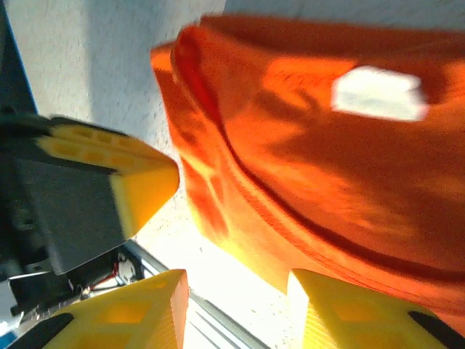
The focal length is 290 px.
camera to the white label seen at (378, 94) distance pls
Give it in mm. Looks like 87 mm.
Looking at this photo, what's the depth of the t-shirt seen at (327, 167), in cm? Close to 11.4 cm.
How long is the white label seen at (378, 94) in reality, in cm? Around 2.7 cm long.
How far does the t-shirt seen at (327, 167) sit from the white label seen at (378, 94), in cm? ~3.5 cm
